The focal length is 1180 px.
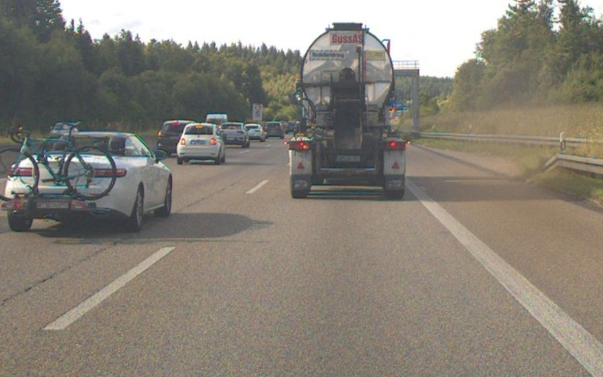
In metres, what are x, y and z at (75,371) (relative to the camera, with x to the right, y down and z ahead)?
(-1.39, 1.07, 7.49)

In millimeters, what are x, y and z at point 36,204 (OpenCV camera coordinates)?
(-3227, 181, 14696)

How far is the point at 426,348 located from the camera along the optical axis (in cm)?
821

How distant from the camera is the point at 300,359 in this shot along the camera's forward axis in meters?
7.90

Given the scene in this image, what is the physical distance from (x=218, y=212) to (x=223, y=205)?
1.95m

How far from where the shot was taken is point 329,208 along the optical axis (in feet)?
70.6

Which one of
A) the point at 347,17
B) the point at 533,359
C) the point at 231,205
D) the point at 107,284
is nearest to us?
the point at 533,359

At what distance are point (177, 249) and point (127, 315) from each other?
5219 mm

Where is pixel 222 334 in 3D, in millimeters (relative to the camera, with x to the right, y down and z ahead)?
(-574, 1019, 8835)

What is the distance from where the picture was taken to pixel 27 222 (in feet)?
48.4

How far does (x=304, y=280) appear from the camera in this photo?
11.7m

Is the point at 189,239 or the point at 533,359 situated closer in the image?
the point at 533,359

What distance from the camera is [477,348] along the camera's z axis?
8222 mm

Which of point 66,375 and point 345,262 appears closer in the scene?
point 66,375

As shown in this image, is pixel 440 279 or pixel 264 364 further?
pixel 440 279

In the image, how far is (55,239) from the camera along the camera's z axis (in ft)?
51.5

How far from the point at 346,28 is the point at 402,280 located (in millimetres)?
13826

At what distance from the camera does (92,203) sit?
15.5 meters

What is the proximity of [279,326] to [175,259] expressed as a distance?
475 cm

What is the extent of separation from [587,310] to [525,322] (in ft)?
2.59

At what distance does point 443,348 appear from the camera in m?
8.21

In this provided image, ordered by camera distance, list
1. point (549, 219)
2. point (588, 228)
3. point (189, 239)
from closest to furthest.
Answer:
1. point (189, 239)
2. point (588, 228)
3. point (549, 219)

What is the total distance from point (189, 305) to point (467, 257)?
15.3 ft
